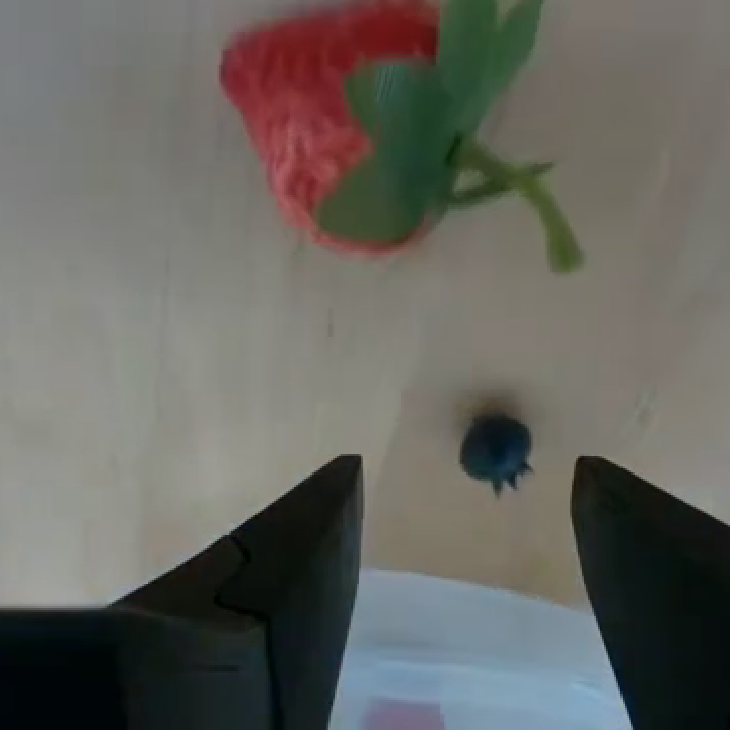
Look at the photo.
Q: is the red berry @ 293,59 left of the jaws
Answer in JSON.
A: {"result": true}
